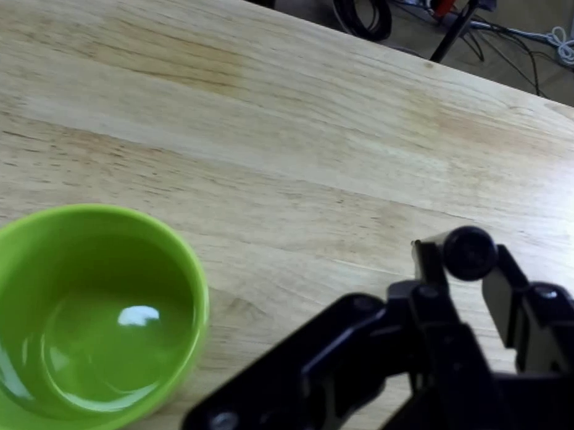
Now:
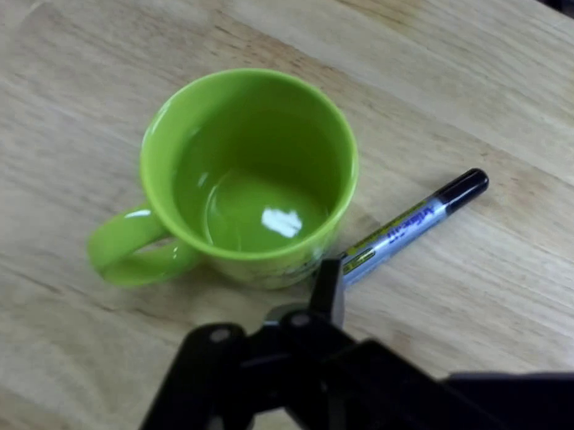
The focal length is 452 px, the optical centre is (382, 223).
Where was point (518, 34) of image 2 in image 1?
[345, 73]
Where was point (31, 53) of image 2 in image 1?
out of view
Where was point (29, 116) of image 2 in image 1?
out of view
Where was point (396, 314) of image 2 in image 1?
hidden
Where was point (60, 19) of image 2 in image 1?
out of view
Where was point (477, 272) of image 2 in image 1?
hidden
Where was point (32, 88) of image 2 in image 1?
out of view
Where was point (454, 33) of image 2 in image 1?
[282, 84]
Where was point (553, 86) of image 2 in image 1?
[388, 118]
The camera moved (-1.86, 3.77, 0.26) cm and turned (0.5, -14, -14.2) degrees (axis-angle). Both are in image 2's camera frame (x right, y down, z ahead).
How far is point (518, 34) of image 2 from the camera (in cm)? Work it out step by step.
In image 1: (345, 73)
Lens distortion: small
With the camera's turn undone = (345, 73) rotated by (-0.5, 14, 14.2) degrees = (493, 84)
Shift in y = 84 - 34 = 50 px
Pixels from centre = 84 - 223 = -139 px
Depth = (focal length × move down - pixels from centre × move ahead) / shift = (452 × 3.77 - (-139) × 0.26) / 50 = (1704.04 - (-36.14)) / 50 = 1740.18 / 50 = 34.8 cm
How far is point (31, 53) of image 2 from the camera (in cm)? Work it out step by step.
In image 1: out of view, so can't triangulate
Estimated depth ≈ 27.6 cm
